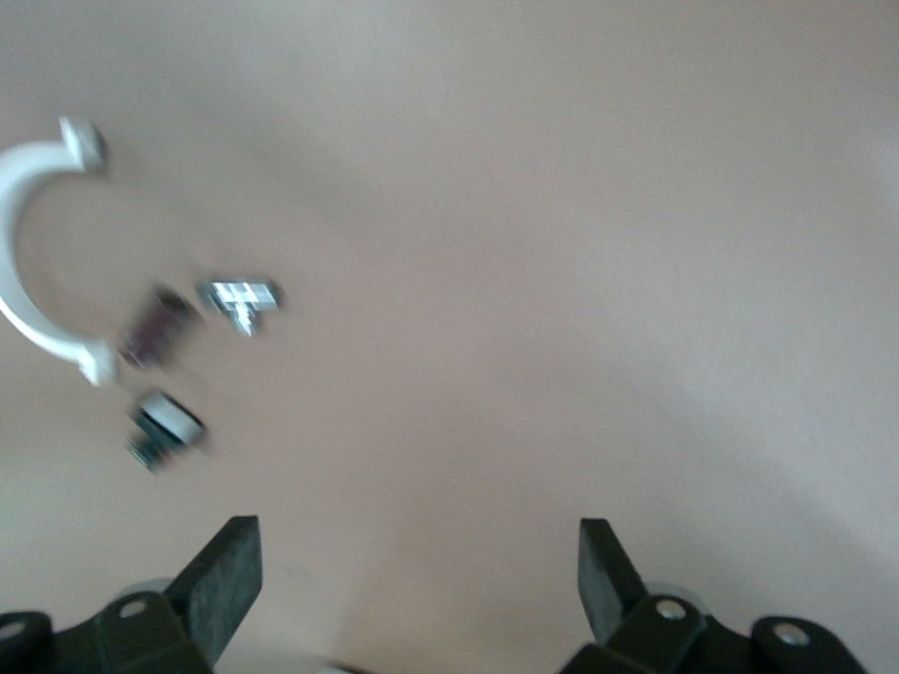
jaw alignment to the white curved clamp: left: 30.8 centimetres and up: 17.4 centimetres
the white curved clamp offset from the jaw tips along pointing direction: 25.7 centimetres
